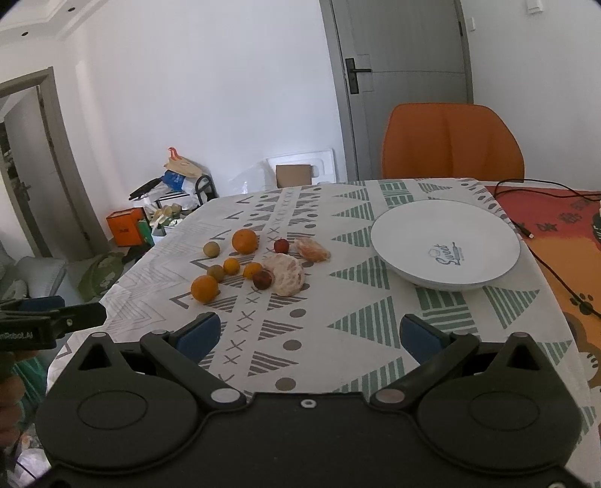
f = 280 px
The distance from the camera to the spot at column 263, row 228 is 19.5 inches.
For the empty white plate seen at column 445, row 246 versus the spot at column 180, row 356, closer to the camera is the spot at column 180, row 356.
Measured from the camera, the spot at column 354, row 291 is 13.0 inches away.
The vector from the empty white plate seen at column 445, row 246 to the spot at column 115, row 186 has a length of 109.7 inches.
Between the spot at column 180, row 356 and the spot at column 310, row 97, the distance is 71.1 inches.
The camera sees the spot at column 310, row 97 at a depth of 62.5 inches.
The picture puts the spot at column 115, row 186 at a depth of 85.3 inches.
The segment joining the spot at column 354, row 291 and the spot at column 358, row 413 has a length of 11.1 inches.
